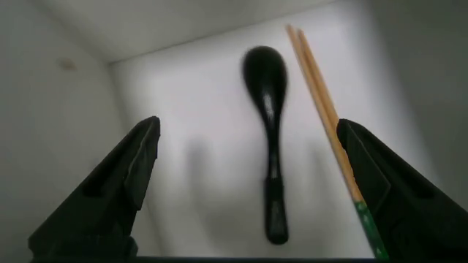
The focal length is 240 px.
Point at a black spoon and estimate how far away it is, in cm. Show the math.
Location: (264, 69)
Edges: (260, 46), (288, 237)
Apparent span = √((288 - 260)² + (237 - 46)²) = 193 px
Real span ≈ 16.4 cm
Depth = focal length · real span / apparent span = 240 · 16.4 / 193 = 20.4 cm
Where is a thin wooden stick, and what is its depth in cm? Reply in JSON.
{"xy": [330, 123], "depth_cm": 21.0}
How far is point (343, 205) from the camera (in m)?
0.20
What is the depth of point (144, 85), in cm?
21.0
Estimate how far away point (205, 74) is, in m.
0.21
